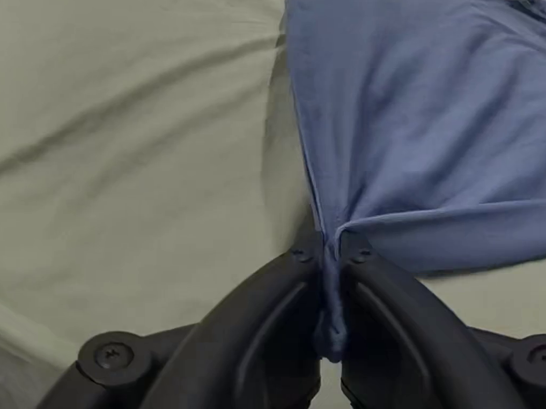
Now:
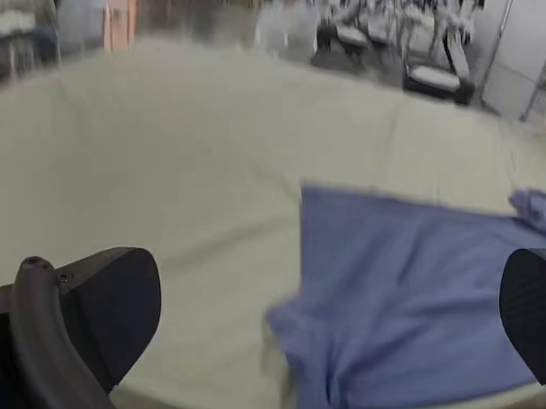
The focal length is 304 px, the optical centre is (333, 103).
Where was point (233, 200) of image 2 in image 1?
[183, 35]
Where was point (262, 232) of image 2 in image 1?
[219, 68]
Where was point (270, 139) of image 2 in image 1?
out of view
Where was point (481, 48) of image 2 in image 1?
out of view
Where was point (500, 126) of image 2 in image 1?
out of view
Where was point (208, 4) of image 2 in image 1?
out of view
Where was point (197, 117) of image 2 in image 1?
out of view
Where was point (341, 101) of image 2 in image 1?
out of view
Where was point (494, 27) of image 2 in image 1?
out of view
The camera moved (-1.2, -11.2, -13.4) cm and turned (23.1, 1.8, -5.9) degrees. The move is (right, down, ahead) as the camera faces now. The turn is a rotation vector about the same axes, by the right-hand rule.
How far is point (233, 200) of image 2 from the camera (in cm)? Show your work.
In image 1: (183, 35)
Lens distortion: too large to triangulate
Depth by eye ≈ 41.8 cm
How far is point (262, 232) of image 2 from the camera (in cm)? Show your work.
In image 1: (219, 68)
Lens distortion: too large to triangulate
Depth by eye ≈ 37.5 cm
